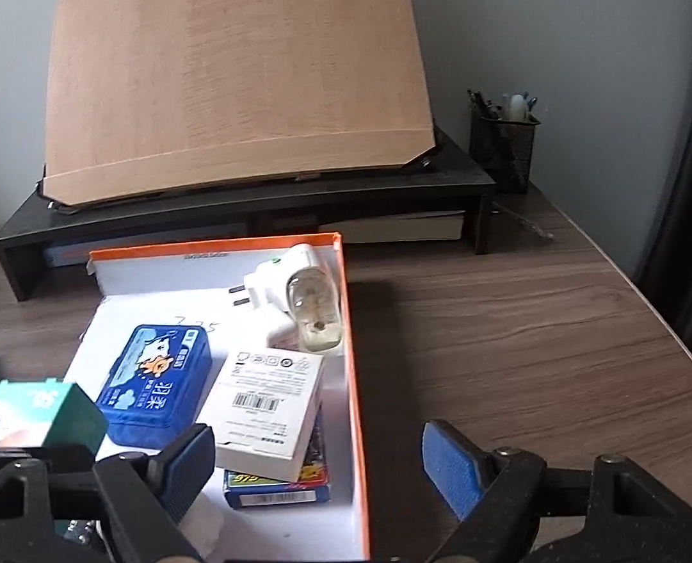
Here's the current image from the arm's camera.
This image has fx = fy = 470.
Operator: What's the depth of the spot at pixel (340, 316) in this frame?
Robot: around 13 inches
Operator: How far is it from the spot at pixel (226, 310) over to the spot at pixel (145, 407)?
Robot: around 5 inches
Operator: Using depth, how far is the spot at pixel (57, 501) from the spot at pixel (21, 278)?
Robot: around 17 inches
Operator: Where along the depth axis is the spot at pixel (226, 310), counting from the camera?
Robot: around 15 inches
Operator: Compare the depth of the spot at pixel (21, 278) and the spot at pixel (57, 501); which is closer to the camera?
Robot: the spot at pixel (57, 501)
